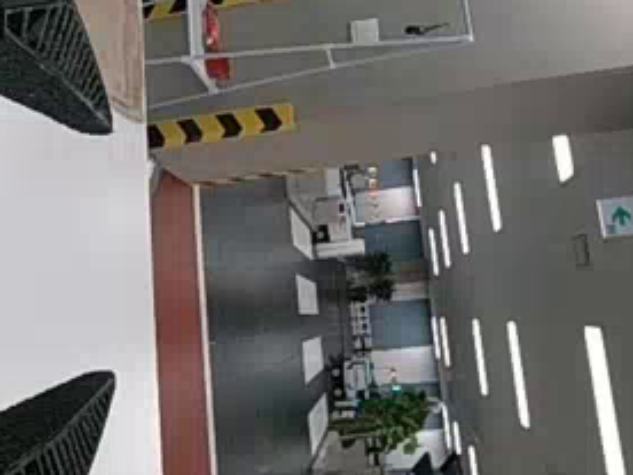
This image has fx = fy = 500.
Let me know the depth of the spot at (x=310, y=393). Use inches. 272.5
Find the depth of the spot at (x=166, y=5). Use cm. 242.7
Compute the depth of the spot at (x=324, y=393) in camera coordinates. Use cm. 823.5
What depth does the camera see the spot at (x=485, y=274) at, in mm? 7494
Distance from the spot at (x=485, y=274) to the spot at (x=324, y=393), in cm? 323.7
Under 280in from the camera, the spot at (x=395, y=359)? no
